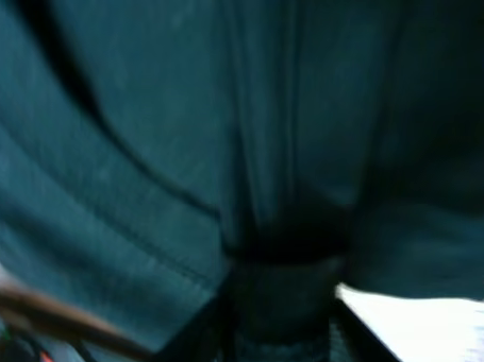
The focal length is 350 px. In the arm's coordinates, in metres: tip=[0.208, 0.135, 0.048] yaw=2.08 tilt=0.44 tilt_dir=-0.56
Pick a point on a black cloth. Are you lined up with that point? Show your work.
Black cloth: at (172, 132)
Where the gripper would land: (273, 316)
Offset right in the picture ≈ -0.065 m
Offset up in the picture ≈ 0.020 m
Picture right, in the arm's axes = (cos(yaw), sin(yaw)) = (cos(2.08), sin(2.08)) = (-0.487, 0.873)
Picture up, in the arm's axes = (-sin(yaw), cos(yaw)) = (-0.873, -0.487)
Move = offset right · picture right + offset up · picture up = -0.065 · (-0.487, 0.873) + 0.020 · (-0.873, -0.487) = (0.014, -0.066) m
Goal = tip + move = (0.208, 0.135) + (0.014, -0.066) = (0.222, 0.069) m
Length of the move = √(0.014² + (-0.066)²) = 0.067 m
Lined up (within 0.02 m)? 0.067 ≥ 0.02, so no
